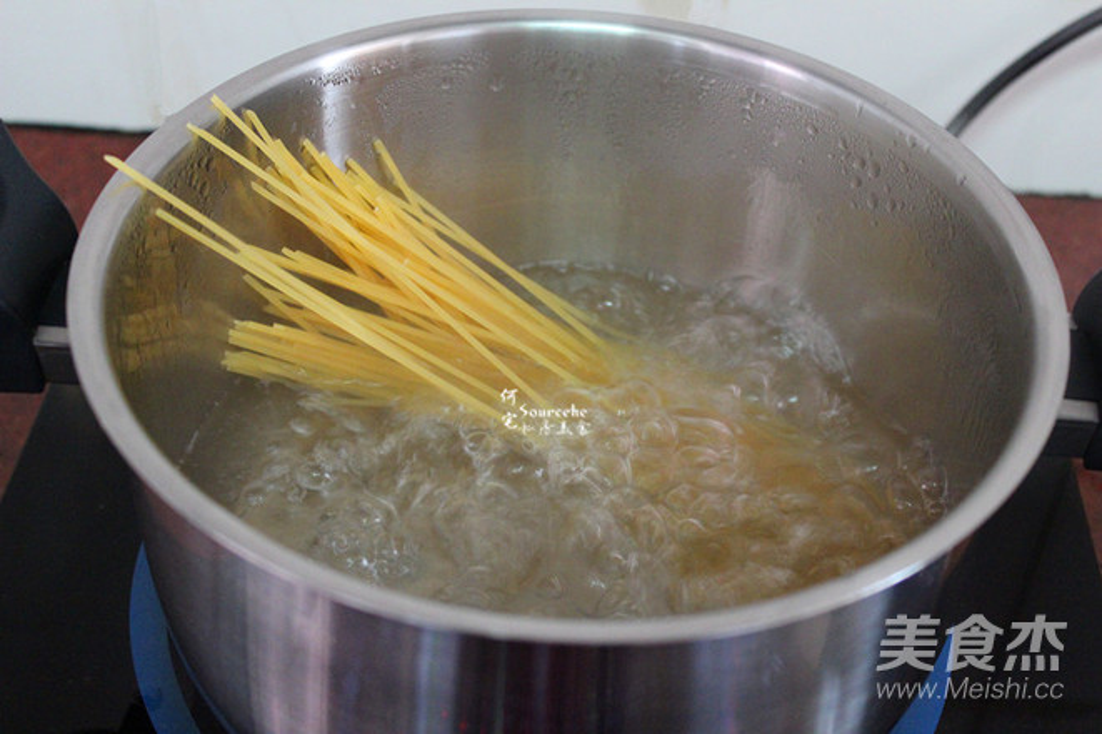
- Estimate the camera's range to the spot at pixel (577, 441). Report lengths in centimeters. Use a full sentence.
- The spot at pixel (577, 441) appears at a camera distance of 42.0 cm.
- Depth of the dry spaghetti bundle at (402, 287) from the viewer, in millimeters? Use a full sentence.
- The dry spaghetti bundle at (402, 287) appears at a camera distance of 421 mm.
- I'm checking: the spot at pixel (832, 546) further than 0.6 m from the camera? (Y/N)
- N.
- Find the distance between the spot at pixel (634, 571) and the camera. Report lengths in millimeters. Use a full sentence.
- The spot at pixel (634, 571) sits 391 mm from the camera.
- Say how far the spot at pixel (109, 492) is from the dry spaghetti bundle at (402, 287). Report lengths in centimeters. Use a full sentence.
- The dry spaghetti bundle at (402, 287) lies at a distance from the spot at pixel (109, 492) of about 9.3 cm.
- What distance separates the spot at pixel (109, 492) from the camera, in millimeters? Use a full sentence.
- The range from the camera to the spot at pixel (109, 492) is 429 mm.
